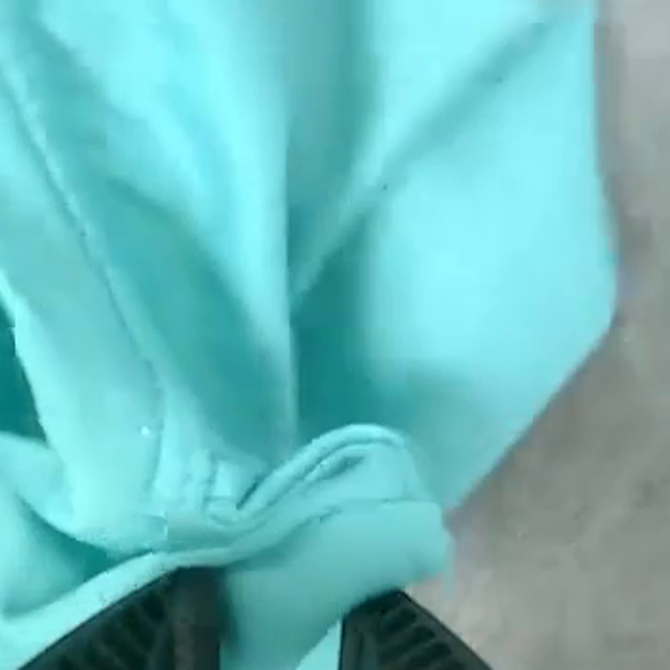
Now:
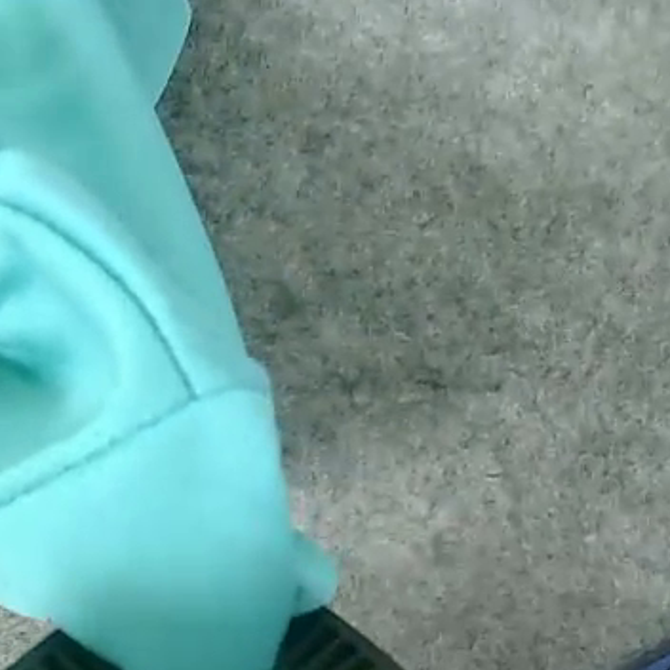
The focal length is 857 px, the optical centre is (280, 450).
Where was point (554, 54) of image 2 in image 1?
out of view
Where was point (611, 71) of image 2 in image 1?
out of view
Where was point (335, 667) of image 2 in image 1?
on the gripper
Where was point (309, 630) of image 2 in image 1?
on the gripper
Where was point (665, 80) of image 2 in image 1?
out of view
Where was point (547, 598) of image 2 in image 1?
out of view
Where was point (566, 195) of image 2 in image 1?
out of view
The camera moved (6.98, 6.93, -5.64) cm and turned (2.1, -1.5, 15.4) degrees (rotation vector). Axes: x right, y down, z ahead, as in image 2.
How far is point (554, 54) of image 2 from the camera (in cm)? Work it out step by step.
In image 1: out of view, so can't triangulate
Estimated depth ≈ 23.1 cm
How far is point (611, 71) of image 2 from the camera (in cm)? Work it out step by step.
In image 1: out of view, so can't triangulate
Estimated depth ≈ 23.3 cm
